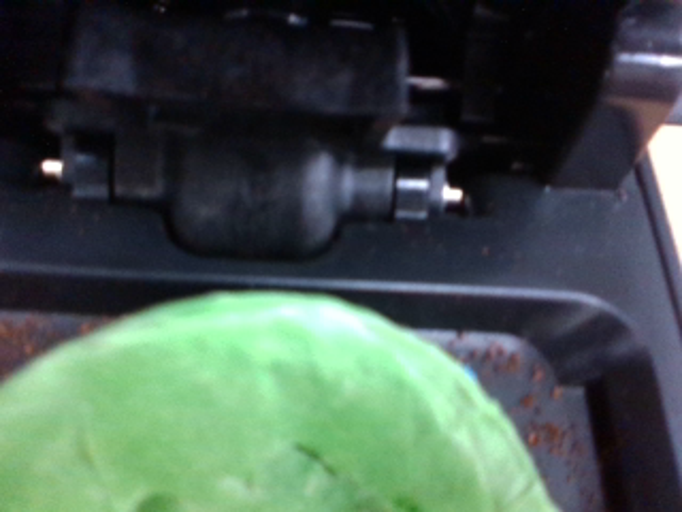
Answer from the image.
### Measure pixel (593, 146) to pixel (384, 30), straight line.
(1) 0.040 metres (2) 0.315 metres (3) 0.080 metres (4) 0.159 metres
1

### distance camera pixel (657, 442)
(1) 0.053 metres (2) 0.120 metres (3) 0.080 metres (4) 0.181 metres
3

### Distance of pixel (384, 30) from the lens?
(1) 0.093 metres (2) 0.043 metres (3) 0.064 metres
3

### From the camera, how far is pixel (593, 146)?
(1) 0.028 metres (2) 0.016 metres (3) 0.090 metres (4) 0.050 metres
3

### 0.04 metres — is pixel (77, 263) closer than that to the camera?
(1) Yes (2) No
2

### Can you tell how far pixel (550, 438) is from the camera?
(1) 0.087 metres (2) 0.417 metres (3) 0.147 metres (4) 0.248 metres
1

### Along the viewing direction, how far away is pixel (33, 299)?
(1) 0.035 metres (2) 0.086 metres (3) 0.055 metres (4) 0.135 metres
2

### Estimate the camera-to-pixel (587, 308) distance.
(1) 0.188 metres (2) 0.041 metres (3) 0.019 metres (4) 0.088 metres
4

